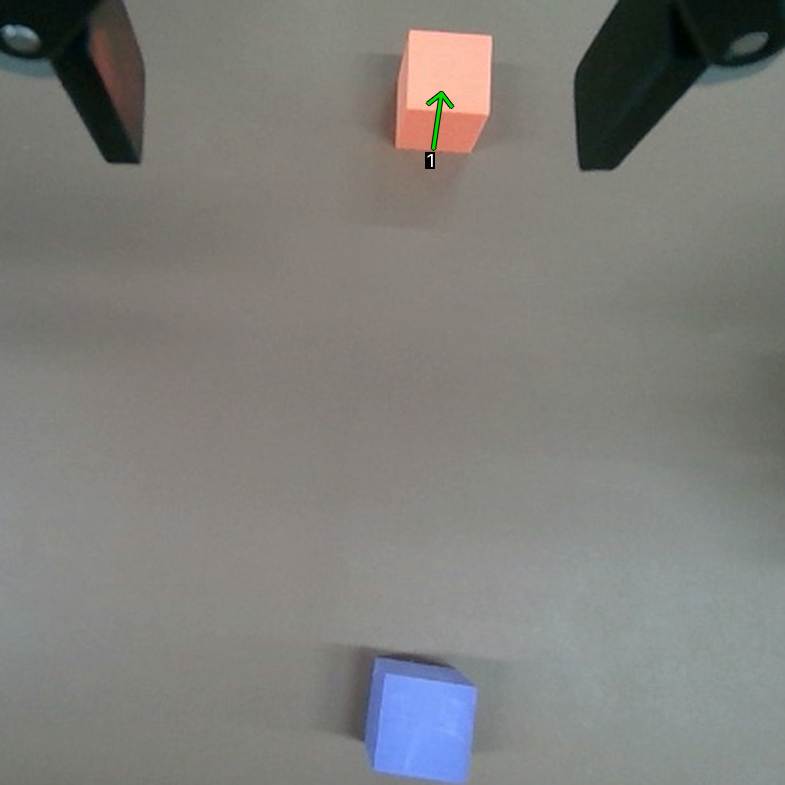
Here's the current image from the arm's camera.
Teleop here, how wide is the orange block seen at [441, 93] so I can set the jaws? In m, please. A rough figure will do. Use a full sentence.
The true width of the orange block seen at [441, 93] is 0.07 m.
